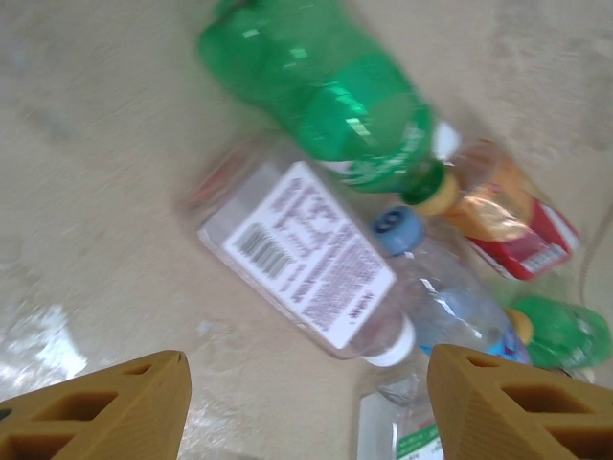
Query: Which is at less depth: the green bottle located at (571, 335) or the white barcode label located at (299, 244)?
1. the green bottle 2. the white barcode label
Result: 2.
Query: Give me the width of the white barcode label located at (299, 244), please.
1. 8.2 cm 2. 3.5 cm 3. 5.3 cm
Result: 3.
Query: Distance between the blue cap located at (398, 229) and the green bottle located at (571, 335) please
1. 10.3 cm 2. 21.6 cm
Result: 2.
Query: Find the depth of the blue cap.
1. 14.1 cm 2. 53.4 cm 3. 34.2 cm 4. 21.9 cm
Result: 4.
